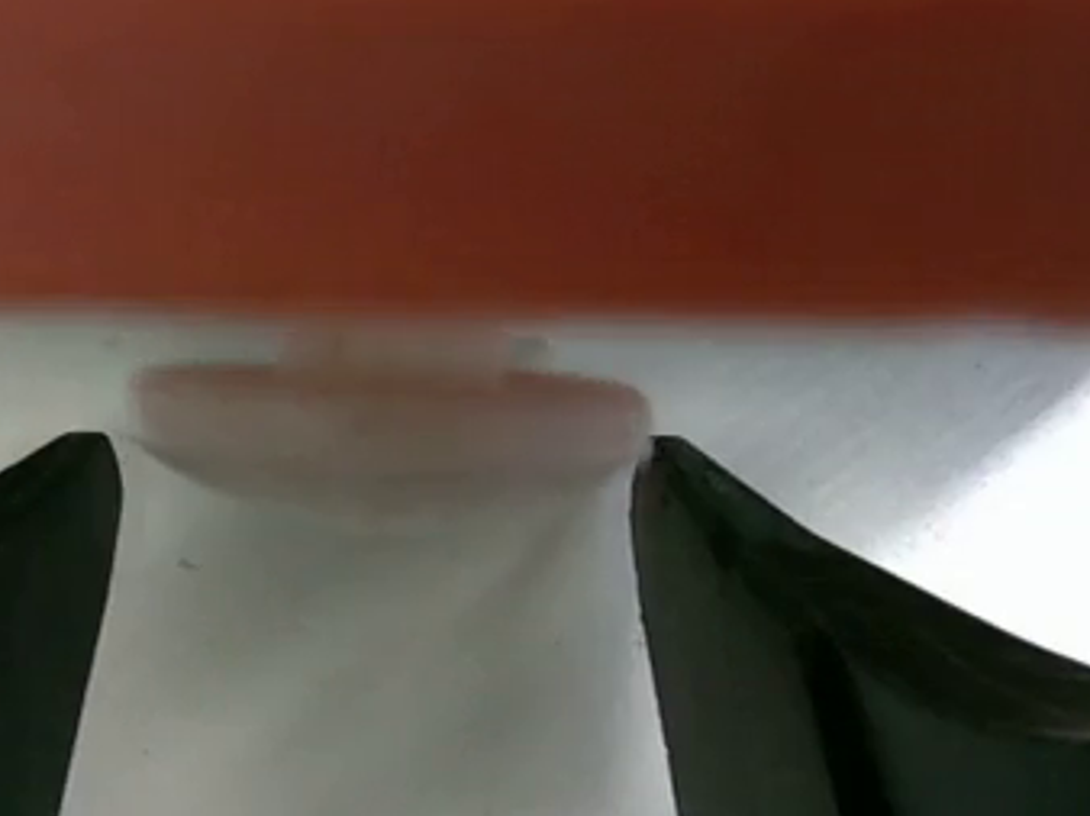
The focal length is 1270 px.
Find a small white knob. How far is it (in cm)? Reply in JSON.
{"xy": [382, 420], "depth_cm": 16.5}
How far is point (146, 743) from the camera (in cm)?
16.7
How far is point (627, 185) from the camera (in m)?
0.108
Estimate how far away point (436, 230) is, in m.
0.108
